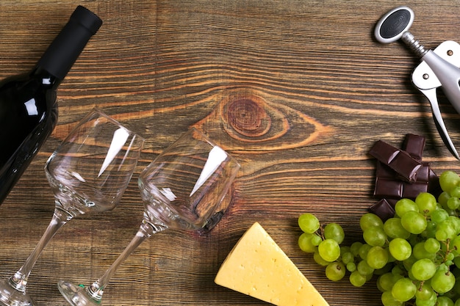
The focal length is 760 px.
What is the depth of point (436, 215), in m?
0.738
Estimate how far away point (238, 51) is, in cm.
81.9
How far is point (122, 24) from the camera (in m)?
0.817
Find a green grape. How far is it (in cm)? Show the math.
Location: (414, 221)
Endpoints: (401, 216), (425, 228)
Size in the image = √((425 - 401)² + (228 - 216)²) = 27 px
True size ≈ 2.6 cm
Depth = focal length · true size / size in the image = 760 · 2.6 / 27 = 73.2 cm
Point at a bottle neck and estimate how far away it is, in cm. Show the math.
Location: (70, 42)
Endpoints: (49, 72), (91, 12)
Size in the image = √((91 - 49)² + (72 - 12)²) = 73 px
True size ≈ 6.7 cm
Depth = focal length · true size / size in the image = 760 · 6.7 / 73 = 69.8 cm
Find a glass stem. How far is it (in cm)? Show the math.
Location: (38, 249)
Endpoints: (14, 288), (64, 211)
Size in the image = √((64 - 14)² + (288 - 211)²) = 92 px
True size ≈ 9.1 cm
Depth = focal length · true size / size in the image = 760 · 9.1 / 92 = 75.2 cm
